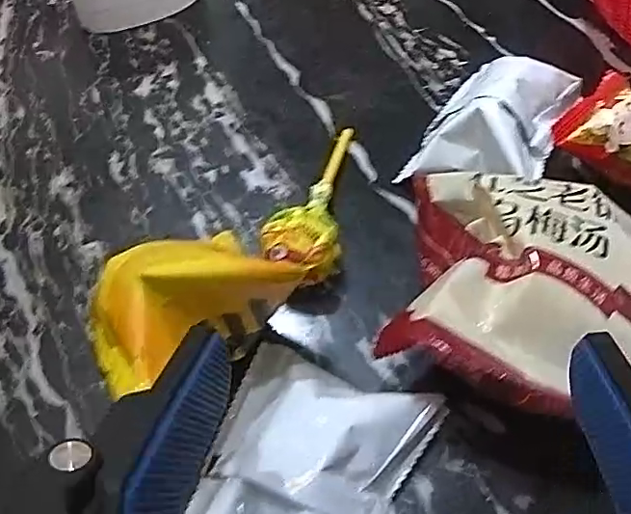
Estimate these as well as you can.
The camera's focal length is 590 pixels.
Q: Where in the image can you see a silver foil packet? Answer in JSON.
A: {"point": [301, 480]}
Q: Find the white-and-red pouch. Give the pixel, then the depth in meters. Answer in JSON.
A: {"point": [512, 292], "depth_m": 0.153}
